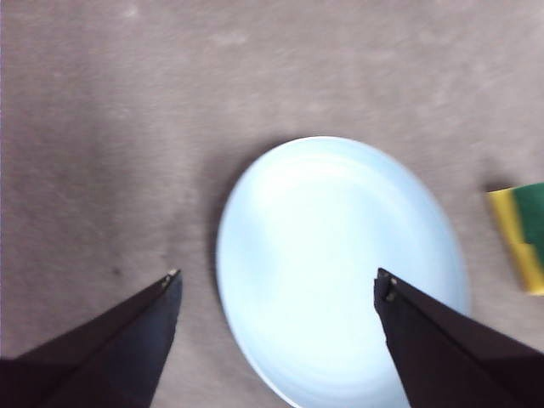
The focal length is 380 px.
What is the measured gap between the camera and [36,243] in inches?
9.05

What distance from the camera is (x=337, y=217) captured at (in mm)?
318

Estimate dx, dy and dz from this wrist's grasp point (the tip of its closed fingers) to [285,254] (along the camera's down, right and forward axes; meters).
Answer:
(0.011, 0.005, 0.156)

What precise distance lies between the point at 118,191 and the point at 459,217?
307mm

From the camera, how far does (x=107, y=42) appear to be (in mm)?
291

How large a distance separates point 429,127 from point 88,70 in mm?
321

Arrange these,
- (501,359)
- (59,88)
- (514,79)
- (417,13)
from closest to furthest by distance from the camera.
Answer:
(501,359) < (59,88) < (417,13) < (514,79)

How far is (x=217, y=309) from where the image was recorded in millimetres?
261

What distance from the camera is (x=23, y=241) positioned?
22.8 cm

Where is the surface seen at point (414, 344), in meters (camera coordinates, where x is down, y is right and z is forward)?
(0.038, 0.036, 0.104)

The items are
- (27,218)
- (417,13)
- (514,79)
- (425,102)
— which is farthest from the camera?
(514,79)

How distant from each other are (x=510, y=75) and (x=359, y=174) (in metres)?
0.32

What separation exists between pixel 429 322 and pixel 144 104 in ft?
0.84

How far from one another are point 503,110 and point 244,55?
330 mm

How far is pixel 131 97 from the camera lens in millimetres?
284

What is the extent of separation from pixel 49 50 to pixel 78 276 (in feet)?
0.53

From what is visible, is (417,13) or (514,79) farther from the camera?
(514,79)

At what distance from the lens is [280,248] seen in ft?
0.95

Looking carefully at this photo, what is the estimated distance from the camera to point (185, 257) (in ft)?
0.86

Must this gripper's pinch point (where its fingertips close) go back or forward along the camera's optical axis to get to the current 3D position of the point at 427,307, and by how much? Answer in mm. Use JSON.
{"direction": "back", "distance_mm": 32}

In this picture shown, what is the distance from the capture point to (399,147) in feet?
1.24

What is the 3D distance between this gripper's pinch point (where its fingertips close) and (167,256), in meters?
0.15

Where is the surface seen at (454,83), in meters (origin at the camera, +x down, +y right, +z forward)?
(-0.140, 0.203, 0.448)

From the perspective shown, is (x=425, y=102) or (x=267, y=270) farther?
(x=425, y=102)

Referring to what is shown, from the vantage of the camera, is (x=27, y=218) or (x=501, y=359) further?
(x=27, y=218)

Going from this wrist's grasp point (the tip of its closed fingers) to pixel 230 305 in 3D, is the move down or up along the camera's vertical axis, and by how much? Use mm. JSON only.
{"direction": "down", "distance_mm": 38}

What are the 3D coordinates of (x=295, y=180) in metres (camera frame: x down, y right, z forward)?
(-0.019, 0.014, 0.310)
